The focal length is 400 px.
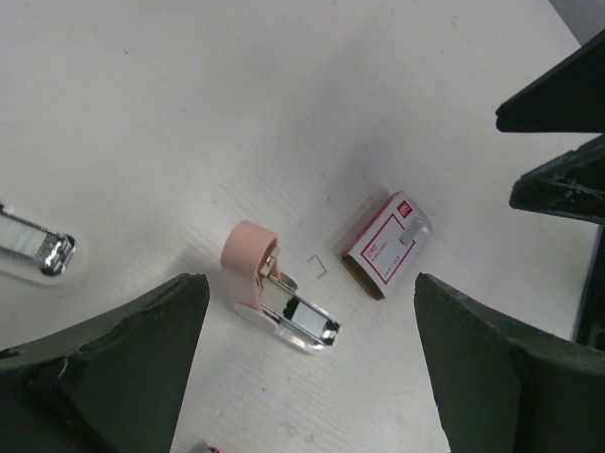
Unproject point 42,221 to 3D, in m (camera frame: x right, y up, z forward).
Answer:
(-0.119, 0.002, 0.180)

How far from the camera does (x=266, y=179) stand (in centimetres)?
23.9

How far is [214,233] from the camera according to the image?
0.709ft

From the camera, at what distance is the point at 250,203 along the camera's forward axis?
9.06 inches

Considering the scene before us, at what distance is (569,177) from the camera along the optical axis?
137mm

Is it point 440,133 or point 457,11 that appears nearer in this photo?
point 440,133

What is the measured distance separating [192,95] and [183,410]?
0.554 ft

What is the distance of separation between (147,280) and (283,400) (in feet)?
0.320

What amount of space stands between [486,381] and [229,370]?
14.7 cm

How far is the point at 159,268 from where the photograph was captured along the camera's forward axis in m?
0.199

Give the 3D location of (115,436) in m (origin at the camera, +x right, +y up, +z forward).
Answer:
(-0.041, -0.046, 0.084)

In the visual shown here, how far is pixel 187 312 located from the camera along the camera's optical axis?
132 mm

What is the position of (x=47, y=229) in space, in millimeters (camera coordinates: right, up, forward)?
(-107, -1, 165)

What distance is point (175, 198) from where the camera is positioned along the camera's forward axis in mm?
210

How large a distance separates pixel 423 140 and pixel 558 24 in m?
0.310

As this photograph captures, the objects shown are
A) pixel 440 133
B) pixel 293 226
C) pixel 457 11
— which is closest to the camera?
pixel 293 226

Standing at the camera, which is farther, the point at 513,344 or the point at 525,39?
the point at 525,39

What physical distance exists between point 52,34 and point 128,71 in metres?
0.037

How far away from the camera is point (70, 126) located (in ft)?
0.636

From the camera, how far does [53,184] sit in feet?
0.606

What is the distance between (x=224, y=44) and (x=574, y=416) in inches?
9.87

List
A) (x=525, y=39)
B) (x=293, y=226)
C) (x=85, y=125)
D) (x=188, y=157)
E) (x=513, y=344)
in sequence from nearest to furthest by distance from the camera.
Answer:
(x=513, y=344) → (x=85, y=125) → (x=188, y=157) → (x=293, y=226) → (x=525, y=39)

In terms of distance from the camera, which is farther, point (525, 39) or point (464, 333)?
point (525, 39)
